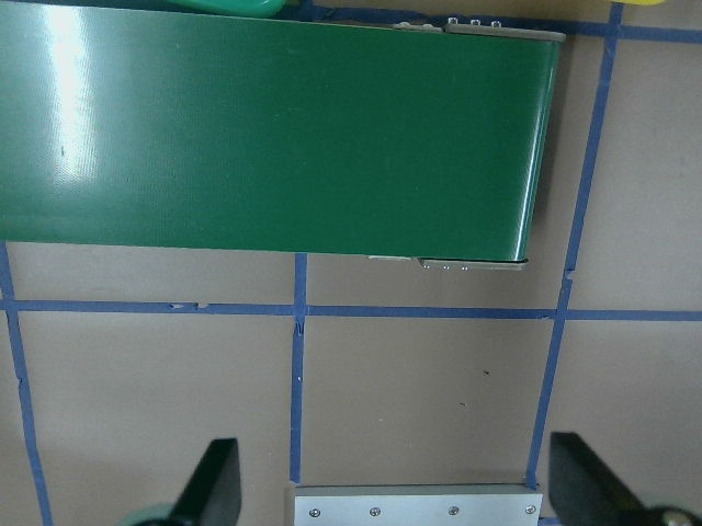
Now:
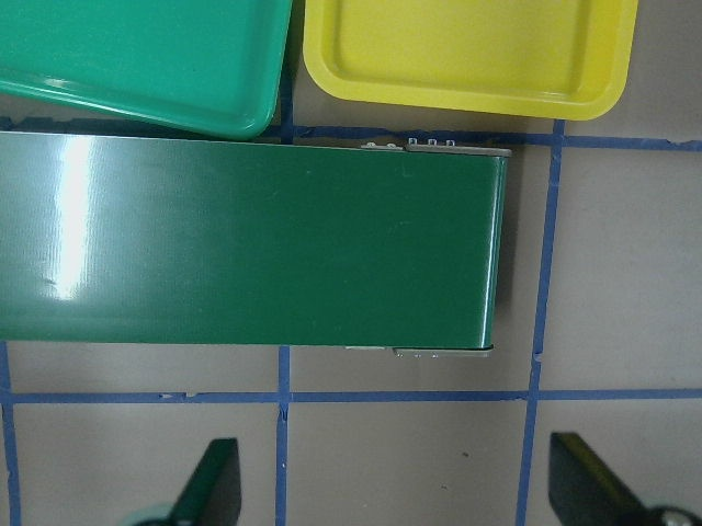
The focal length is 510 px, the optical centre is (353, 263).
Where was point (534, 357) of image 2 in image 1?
[566, 274]
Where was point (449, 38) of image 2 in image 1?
out of view
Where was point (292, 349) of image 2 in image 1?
[309, 257]
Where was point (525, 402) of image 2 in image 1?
[552, 321]
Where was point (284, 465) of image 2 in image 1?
[300, 378]
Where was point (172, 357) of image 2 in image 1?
[182, 266]
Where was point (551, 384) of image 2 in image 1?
[580, 303]
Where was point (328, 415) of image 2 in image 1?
[345, 330]
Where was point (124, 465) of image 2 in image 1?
[135, 374]
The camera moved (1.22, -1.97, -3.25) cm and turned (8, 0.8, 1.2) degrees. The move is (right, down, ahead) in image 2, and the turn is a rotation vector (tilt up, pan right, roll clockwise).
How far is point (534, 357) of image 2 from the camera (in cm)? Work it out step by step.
Match in image 1: (566, 274)
Lens distortion: small
Corrected for the turn = (566, 274) rotated by (-8, -0.8, -1.2) degrees = (561, 341)
Disparity in x = 561 − 534 = 27 px
Pixels from centre = 561 − 353 = 208 px
Depth = (focal length × move right − pixels from centre × move ahead) / disparity = (510 × 1.22 − 208 × (-3.25)) / 27 = (622.2 − (-676)) / 27 = 1298.2 / 27 = 48.1 cm
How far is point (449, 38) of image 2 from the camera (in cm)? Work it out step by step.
Match in image 1: out of view, so can't triangulate
Estimated depth ≈ 42.6 cm
